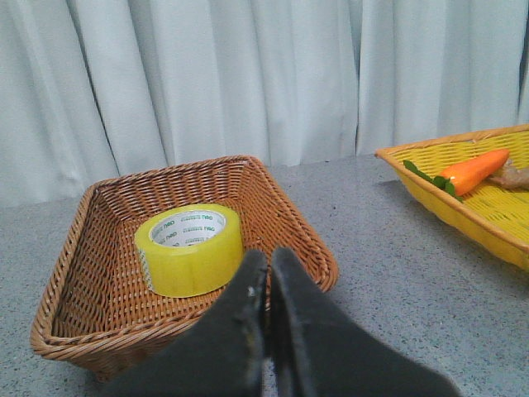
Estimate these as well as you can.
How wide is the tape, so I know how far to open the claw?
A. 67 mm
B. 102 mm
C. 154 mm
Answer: B.
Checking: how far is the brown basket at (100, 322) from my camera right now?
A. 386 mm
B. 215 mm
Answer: A.
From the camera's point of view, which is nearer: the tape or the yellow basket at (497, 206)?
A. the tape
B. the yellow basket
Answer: A.
